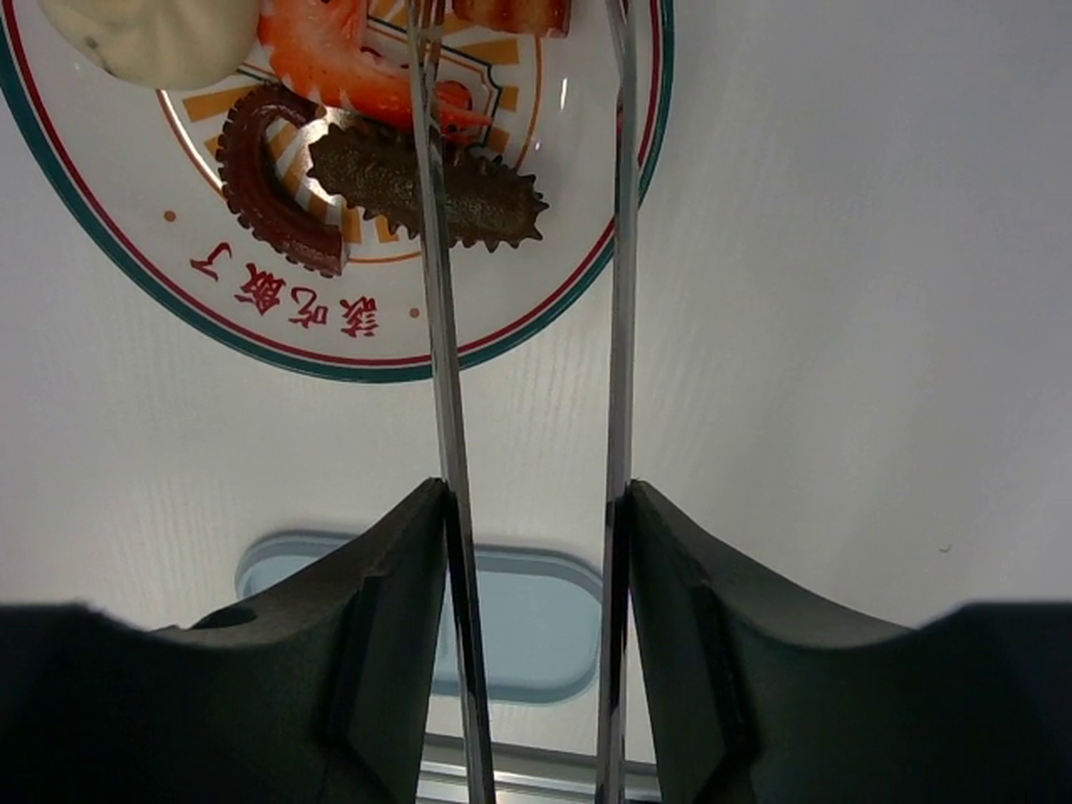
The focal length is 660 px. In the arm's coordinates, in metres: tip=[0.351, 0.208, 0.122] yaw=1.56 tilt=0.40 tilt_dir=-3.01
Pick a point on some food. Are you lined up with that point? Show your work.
Food: pixel (154, 42)
Where the gripper would land: (555, 324)
Error right in the picture ~ -0.105 m
Error up in the picture ~ 0.094 m
Picture right, in the arm's axes = (cos(yaw), sin(yaw)) = (cos(1.56), sin(1.56)) = (0.011, 1.000)
Picture up, in the arm's axes = (-sin(yaw), cos(yaw)) = (-1.000, 0.011)
Move = error right * picture right + error up * picture up = -0.105 * (0.011, 1.000) + 0.094 * (-1.000, 0.011) = (-0.095, -0.104) m
Target = tip + move = (0.351, 0.208) + (-0.095, -0.104) = (0.256, 0.104) m
Distance to move = sqrt((-0.095)**2 + (-0.104)**2) = 0.141 m
Lined up (within 0.02 m)? 0.141 >= 0.02, so no
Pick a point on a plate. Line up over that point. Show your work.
Plate: pixel (124, 151)
Where the gripper would land: (555, 324)
Error right in the picture ~ -0.141 m
Error up in the picture ~ 0.063 m
Picture right, in the arm's axes = (cos(yaw), sin(yaw)) = (cos(1.56), sin(1.56)) = (0.011, 1.000)
Picture up, in the arm's axes = (-sin(yaw), cos(yaw)) = (-1.000, 0.011)
Move = error right * picture right + error up * picture up = -0.141 * (0.011, 1.000) + 0.063 * (-1.000, 0.011) = (-0.065, -0.140) m
Target = tip + move = (0.351, 0.208) + (-0.065, -0.140) = (0.286, 0.068) m
Distance to move = sqrt((-0.065)**2 + (-0.140)**2) = 0.154 m
Lined up already (within 0.02 m)? 0.154 >= 0.02, so no
